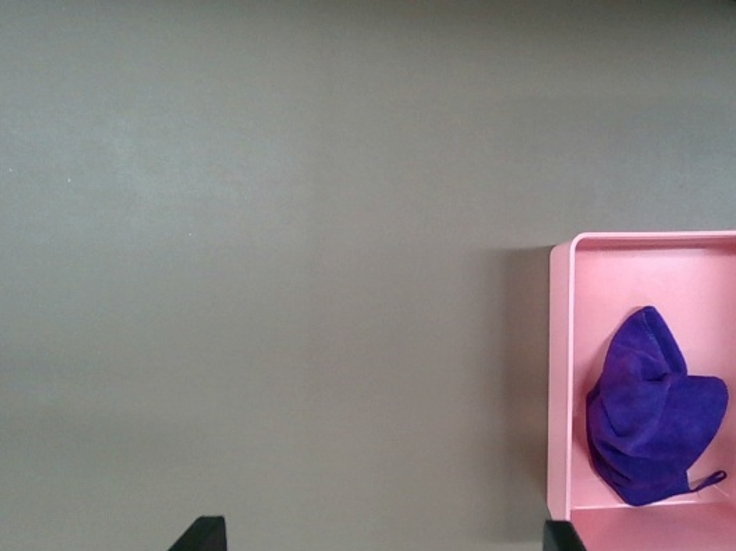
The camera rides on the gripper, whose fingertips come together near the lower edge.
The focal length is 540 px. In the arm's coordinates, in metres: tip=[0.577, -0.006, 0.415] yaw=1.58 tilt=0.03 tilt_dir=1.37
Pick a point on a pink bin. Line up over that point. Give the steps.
Pink bin: pixel (564, 390)
Going straight down, the gripper lands at: (399, 344)
Error right in the image: about 0.158 m
Error up in the image: about -0.036 m
Image right, in the arm's axes = (cos(yaw), sin(yaw)) = (cos(1.58), sin(1.58)) = (-0.009, 1.000)
Image up, in the arm's axes = (-sin(yaw), cos(yaw)) = (-1.000, -0.009)
Move = error right * image right + error up * image up = 0.158 * (-0.009, 1.000) + (-0.036) * (-1.000, -0.009) = (0.035, 0.158) m
New position = tip + move = (0.577, -0.006) + (0.035, 0.158) = (0.612, 0.152) m
Distance to move = sqrt(0.035^2 + 0.158^2) = 0.162 m
Lined up already (within 0.02 m)? 0.162 >= 0.02, so no
